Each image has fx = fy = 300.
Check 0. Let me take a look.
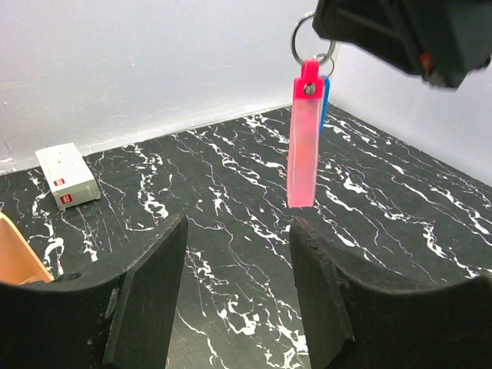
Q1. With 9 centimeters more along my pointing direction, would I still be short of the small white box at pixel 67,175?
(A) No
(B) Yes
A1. (B)

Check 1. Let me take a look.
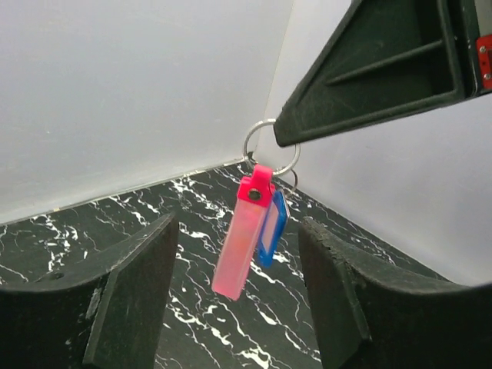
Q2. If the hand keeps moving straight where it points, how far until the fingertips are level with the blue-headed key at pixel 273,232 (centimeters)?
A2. 0.6 centimeters

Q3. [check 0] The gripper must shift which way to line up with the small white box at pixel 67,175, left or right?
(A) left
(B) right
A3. (A)

